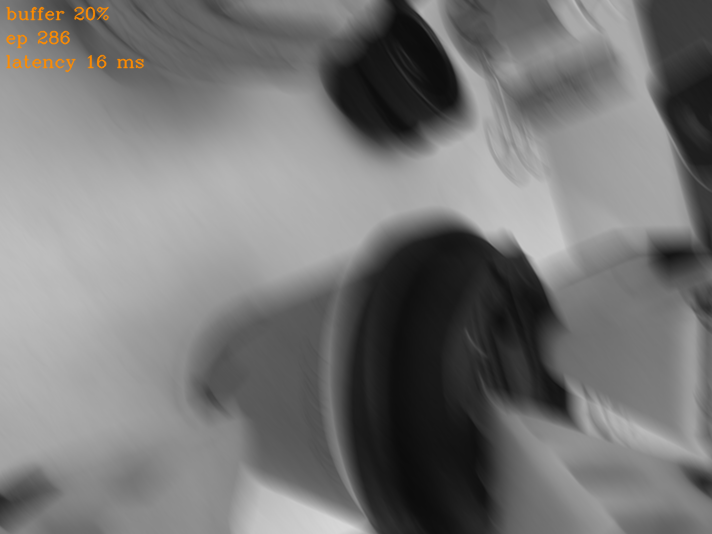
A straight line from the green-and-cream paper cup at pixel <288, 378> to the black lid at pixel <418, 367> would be 4 cm long.
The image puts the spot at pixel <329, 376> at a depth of 10 cm.
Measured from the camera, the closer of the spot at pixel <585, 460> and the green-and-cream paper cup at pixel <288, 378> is the spot at pixel <585, 460>.
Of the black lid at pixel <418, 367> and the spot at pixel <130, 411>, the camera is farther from the spot at pixel <130, 411>.
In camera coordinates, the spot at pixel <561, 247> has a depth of 52 cm.
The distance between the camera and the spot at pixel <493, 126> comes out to 44 cm.
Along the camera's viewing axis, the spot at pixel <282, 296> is 15 cm out.
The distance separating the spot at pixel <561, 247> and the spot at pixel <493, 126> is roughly 18 cm.
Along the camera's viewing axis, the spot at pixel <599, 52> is 42 cm out.
